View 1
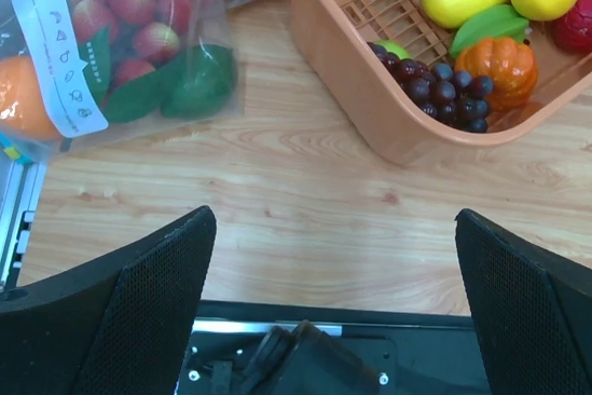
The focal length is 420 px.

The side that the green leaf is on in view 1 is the left.
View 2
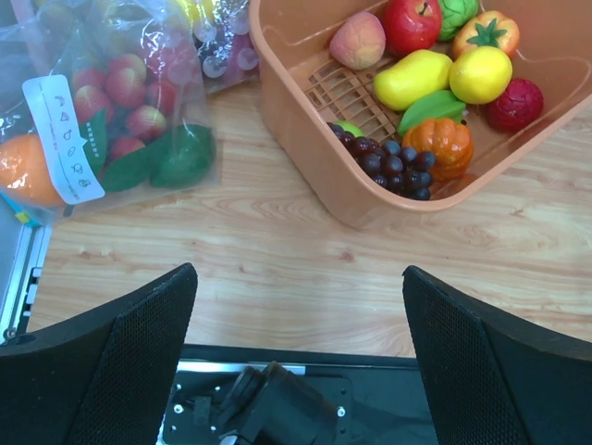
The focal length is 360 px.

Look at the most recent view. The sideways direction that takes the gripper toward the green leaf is left.
